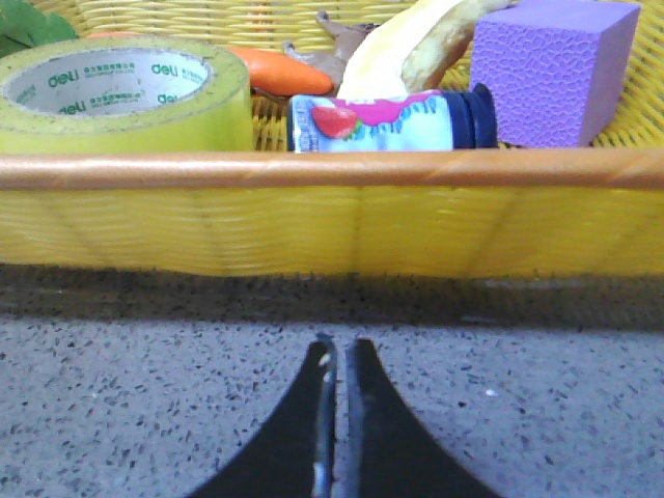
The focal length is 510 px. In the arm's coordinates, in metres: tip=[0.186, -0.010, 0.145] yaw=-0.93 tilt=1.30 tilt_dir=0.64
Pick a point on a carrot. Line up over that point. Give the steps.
Carrot: pixel (280, 75)
Spot straight below the gripper: (341, 466)
Error right in the picture ≈ -0.027 m
Error up in the picture ≈ 0.213 m
Picture right, in the arm's axes = (cos(yaw), sin(yaw)) = (cos(-0.93), sin(-0.93)) = (0.598, -0.802)
Picture up, in the arm's axes = (-sin(yaw), cos(yaw)) = (0.802, 0.598)
Move = error right × picture right + error up × picture up = -0.027 × (0.598, -0.802) + 0.213 × (0.802, 0.598) = (0.155, 0.149) m
Goal = tip + move = (0.186, -0.010) + (0.155, 0.149) = (0.341, 0.139) m
Distance to move = √(0.155² + 0.149²) = 0.215 m
Lined up before moving (within 0.02 m)? 0.215 ≥ 0.02, so no
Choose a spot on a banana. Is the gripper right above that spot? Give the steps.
Banana: pixel (405, 57)
Spot straight below the gripper: (341, 466)
Error right in the picture ≈ 0.041 m
Error up in the picture ≈ 0.195 m
Picture right, in the arm's axes = (cos(yaw), sin(yaw)) = (cos(-0.93), sin(-0.93)) = (0.598, -0.802)
Picture up, in the arm's axes = (-sin(yaw), cos(yaw)) = (0.802, 0.598)
Move = error right × picture right + error up × picture up = 0.041 × (0.598, -0.802) + 0.195 × (0.802, 0.598) = (0.181, 0.084) m
Goal = tip + move = (0.186, -0.010) + (0.181, 0.084) = (0.367, 0.074) m
Distance to move = √(0.181² + 0.084²) = 0.200 m
Lined up (within 0.02 m)? 0.200 ≥ 0.02, so no
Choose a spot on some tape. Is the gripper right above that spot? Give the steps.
Tape: pixel (130, 93)
Spot straight below the gripper: (341, 466)
Error right in the picture ≈ -0.099 m
Error up in the picture ≈ 0.174 m
Picture right, in the arm's axes = (cos(yaw), sin(yaw)) = (cos(-0.93), sin(-0.93)) = (0.598, -0.802)
Picture up, in the arm's axes = (-sin(yaw), cos(yaw)) = (0.802, 0.598)
Move = error right × picture right + error up × picture up = -0.099 × (0.598, -0.802) + 0.174 × (0.802, 0.598) = (0.080, 0.183) m
Goal = tip + move = (0.186, -0.010) + (0.080, 0.183) = (0.266, 0.173) m
Distance to move = √(0.080² + 0.183²) = 0.200 m
Lined up (within 0.02 m)? 0.200 ≥ 0.02, so no
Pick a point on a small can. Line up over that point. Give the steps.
Small can: pixel (432, 119)
Spot straight below the gripper: (341, 466)
Error right in the picture ≈ 0.039 m
Error up in the picture ≈ 0.106 m
Picture right, in the arm's axes = (cos(yaw), sin(yaw)) = (cos(-0.93), sin(-0.93)) = (0.598, -0.802)
Picture up, in the arm's axes = (-sin(yaw), cos(yaw)) = (0.802, 0.598)
Move = error right × picture right + error up × picture up = 0.039 × (0.598, -0.802) + 0.106 × (0.802, 0.598) = (0.108, 0.032) m
Goal = tip + move = (0.186, -0.010) + (0.108, 0.032) = (0.294, 0.022) m
Distance to move = √(0.108² + 0.032²) = 0.113 m
Lined up before moving (within 0.02 m)? 0.113 ≥ 0.02, so no
